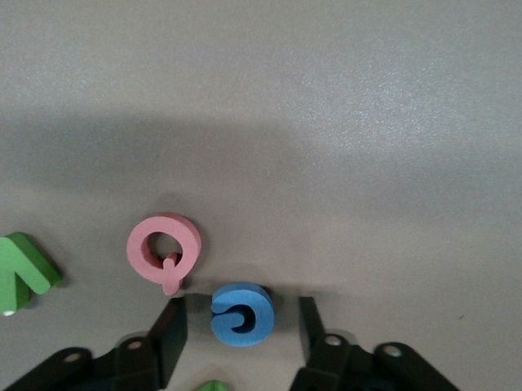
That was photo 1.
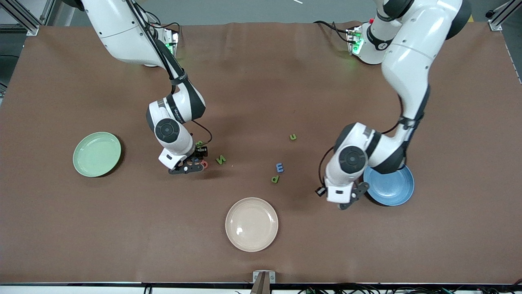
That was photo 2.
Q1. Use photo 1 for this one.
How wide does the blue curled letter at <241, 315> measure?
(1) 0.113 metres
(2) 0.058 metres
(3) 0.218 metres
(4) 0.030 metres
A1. (4)

